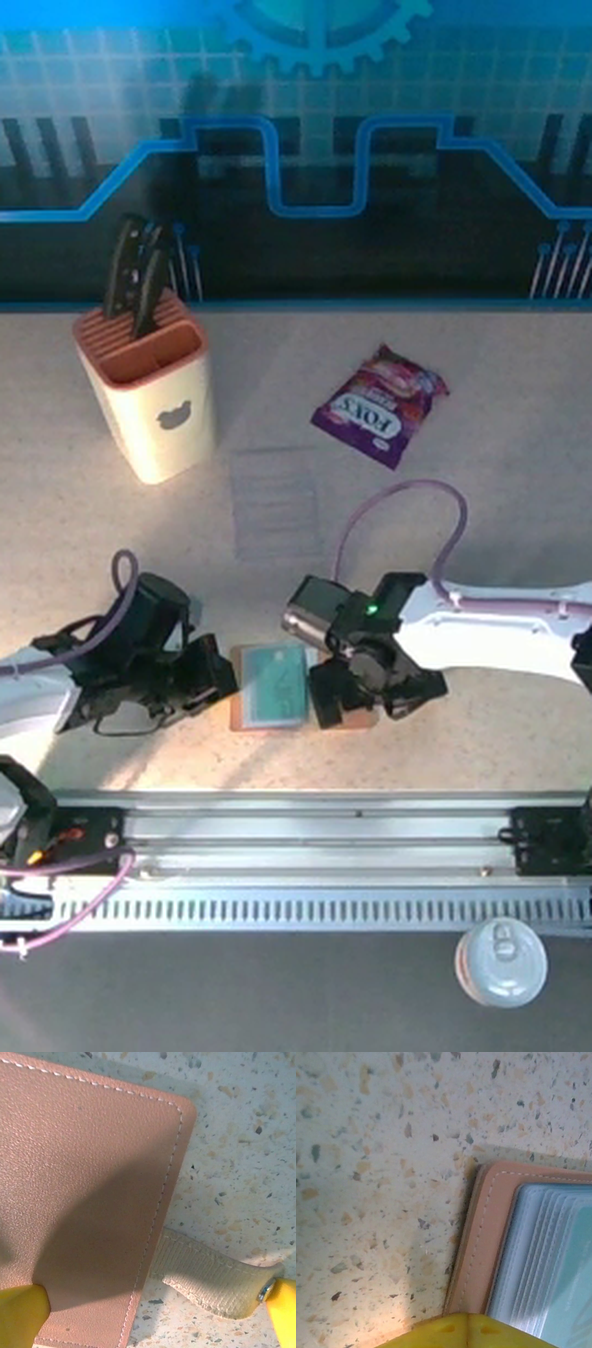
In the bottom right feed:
the credit cards @ <577, 1260> offset from the gripper tips along pointing direction: 1.3 cm.
claw alignment to the credit cards @ <577, 1260>: Right 3.6 cm and up 1.8 cm.
